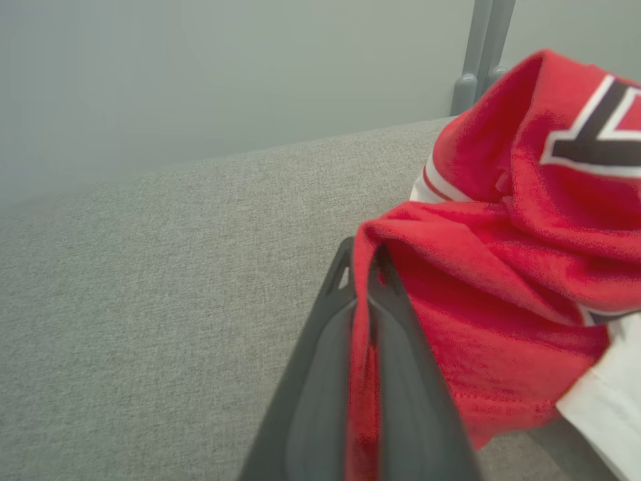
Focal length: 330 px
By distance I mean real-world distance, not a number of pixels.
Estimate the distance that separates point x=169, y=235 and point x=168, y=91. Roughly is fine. The Euclidean distance from point x=169, y=235 to point x=168, y=91 measures 36 centimeters.
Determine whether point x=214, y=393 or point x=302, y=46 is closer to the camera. Point x=214, y=393 and point x=302, y=46 differ in depth, and the closer of them is point x=214, y=393.
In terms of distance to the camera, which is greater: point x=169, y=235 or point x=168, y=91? Of point x=169, y=235 and point x=168, y=91, the one sitting further away is point x=168, y=91.
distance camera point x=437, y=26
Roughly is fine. Looking through the camera, point x=437, y=26 is about 43 centimeters away.
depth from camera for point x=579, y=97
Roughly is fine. The camera is separated from point x=579, y=97 by 7 centimeters.
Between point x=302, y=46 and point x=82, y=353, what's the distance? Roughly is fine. Point x=82, y=353 lies at a distance from point x=302, y=46 of about 43 centimeters.
